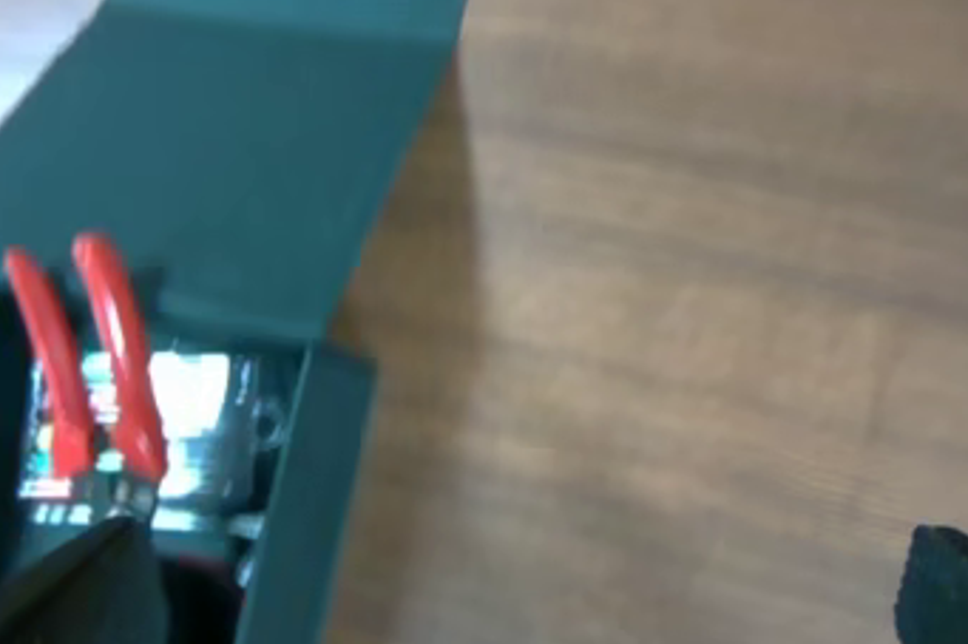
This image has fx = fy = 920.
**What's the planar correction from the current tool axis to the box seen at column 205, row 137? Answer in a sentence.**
Go 15.4 centimeters left and 6.7 centimeters down.

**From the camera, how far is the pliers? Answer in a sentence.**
Its depth is about 36.2 centimeters.

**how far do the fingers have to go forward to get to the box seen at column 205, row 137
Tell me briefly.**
Still 33.4 centimeters.

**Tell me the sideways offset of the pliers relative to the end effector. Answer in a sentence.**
It's 16.3 centimeters left.

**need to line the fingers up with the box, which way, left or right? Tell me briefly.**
Hmm, left.

